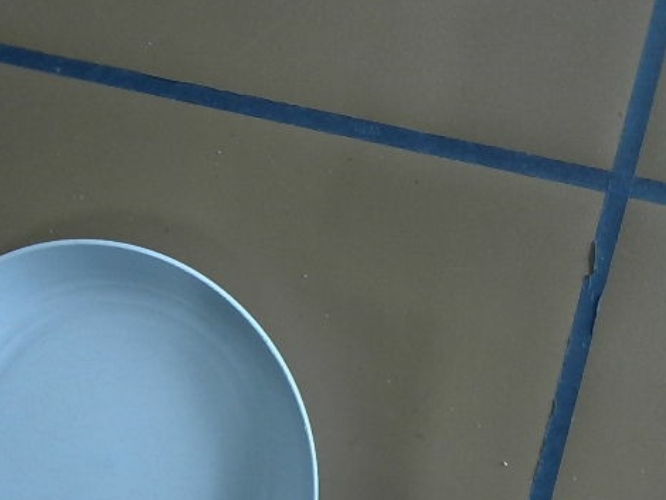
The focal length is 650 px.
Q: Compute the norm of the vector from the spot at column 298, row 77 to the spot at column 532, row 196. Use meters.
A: approximately 0.128 metres
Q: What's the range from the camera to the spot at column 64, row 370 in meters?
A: approximately 0.339 metres
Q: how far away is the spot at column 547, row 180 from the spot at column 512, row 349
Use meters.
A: approximately 0.081 metres
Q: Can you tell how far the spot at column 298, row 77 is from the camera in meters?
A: approximately 0.327 metres
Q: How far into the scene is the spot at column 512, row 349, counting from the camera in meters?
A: approximately 0.306 metres
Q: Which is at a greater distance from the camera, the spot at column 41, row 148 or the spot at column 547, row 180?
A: the spot at column 41, row 148
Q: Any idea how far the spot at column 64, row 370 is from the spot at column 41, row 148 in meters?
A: approximately 0.116 metres
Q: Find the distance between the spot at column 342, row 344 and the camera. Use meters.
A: approximately 0.322 metres
